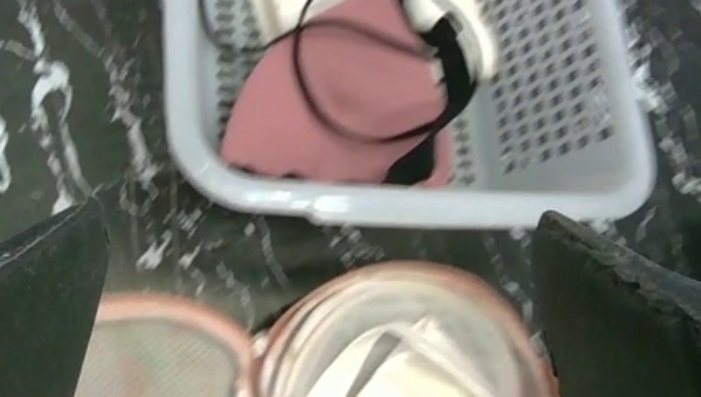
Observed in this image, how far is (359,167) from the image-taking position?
408mm

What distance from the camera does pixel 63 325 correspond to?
0.127 metres

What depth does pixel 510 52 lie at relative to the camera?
0.469m

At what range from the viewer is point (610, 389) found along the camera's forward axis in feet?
0.364

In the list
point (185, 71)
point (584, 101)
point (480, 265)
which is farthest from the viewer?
point (480, 265)

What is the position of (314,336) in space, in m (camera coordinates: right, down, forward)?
(-0.018, 0.068, 0.365)

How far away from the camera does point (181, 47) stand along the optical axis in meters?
0.297

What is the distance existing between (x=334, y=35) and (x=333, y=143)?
0.061m

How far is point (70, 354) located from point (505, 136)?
1.239 feet

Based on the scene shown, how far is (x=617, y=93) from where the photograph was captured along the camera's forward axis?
405mm

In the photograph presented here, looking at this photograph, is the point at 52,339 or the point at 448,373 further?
the point at 448,373

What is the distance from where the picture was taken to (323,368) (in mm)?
372

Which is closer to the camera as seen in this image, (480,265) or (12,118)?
(12,118)

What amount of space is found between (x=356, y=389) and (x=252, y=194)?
0.455ft

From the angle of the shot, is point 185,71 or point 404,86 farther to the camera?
point 404,86

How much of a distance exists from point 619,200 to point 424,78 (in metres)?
0.125

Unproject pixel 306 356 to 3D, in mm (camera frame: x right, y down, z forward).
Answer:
(-22, 78, 362)

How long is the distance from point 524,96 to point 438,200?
0.527 ft

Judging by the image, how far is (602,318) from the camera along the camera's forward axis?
113mm

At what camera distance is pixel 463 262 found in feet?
1.488

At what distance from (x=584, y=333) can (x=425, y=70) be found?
30.7 centimetres

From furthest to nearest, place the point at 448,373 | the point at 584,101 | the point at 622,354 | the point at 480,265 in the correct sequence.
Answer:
the point at 480,265, the point at 584,101, the point at 448,373, the point at 622,354

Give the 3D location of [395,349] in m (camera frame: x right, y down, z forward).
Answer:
(0.024, 0.080, 0.392)
